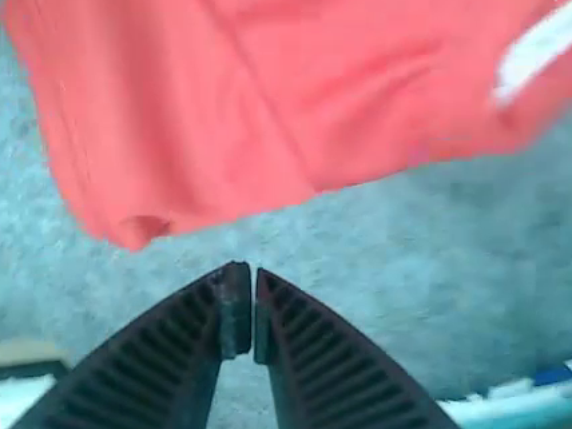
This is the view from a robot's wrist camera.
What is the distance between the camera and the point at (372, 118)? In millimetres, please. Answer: It's about 217 millimetres away.
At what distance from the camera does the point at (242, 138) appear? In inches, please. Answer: Approximately 8.6 inches.
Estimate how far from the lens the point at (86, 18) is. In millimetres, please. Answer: Around 199 millimetres.
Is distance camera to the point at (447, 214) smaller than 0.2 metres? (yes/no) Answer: No.
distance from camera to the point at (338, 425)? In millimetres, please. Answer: 89 millimetres or so.
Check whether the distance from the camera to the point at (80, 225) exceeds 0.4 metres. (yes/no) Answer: No.
